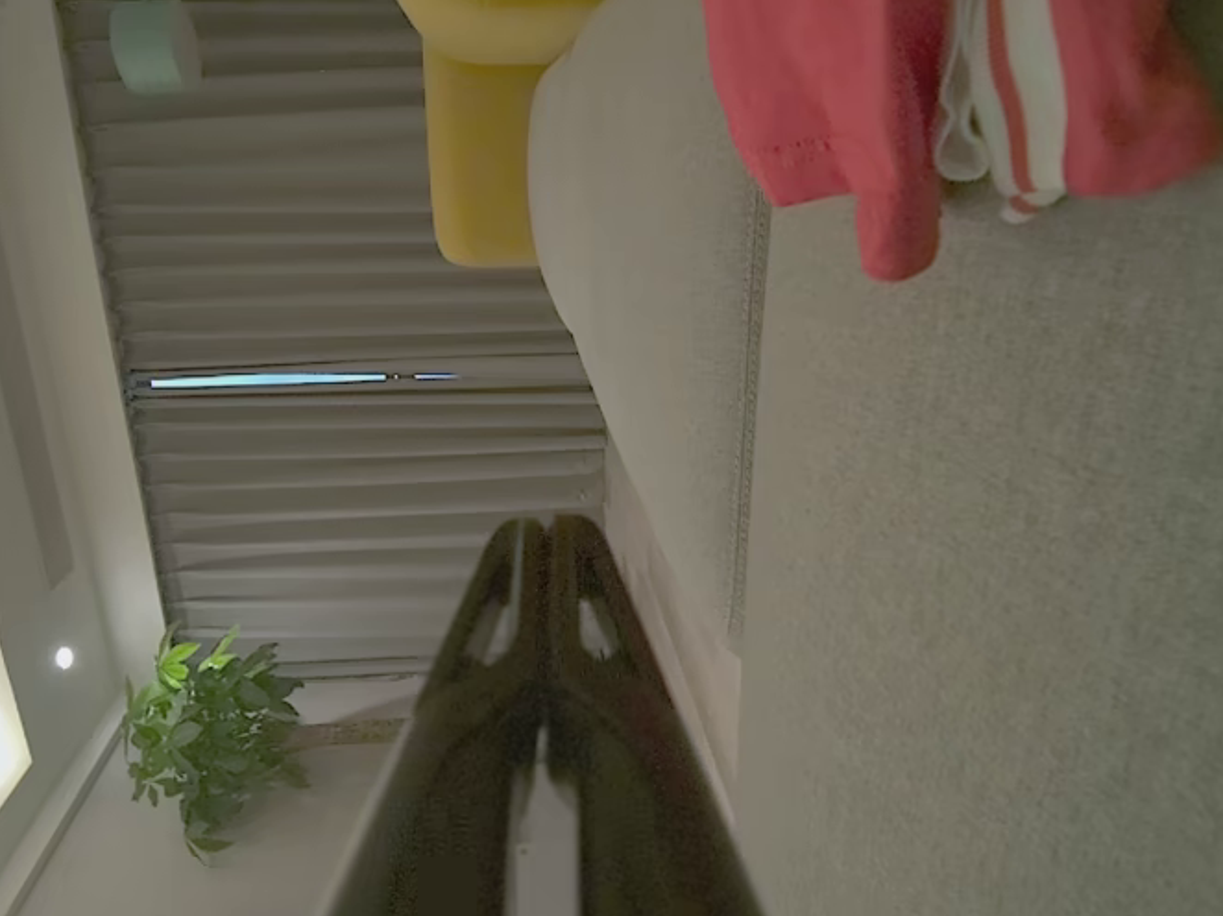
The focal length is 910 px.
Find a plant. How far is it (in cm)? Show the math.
Location: (211, 719)
Endpoints: (133, 793), (285, 676)
Apparent size = sqrt((285 - 133)^2 + (793 - 676)^2) = 192 px
True size: about 71.5 cm
Depth = focal length * true size / apparent size = 910 * 71.5 / 192 = 338.9 cm
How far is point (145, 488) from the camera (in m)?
3.948
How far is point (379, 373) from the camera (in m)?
3.804
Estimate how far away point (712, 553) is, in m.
0.645
